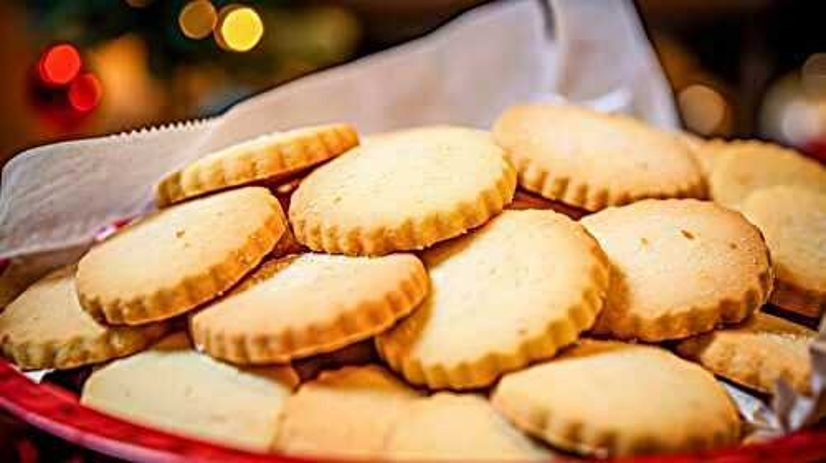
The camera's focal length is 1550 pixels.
the shortbread biscuit near (618, 400) camera depth: 410 mm
depth diff the spot at pixel (577, 181) - the spot at pixel (585, 396): 68 mm
the spot at pixel (156, 354) depth from viewpoint: 447 mm
camera-to-spot at pixel (583, 283) distance: 431 mm
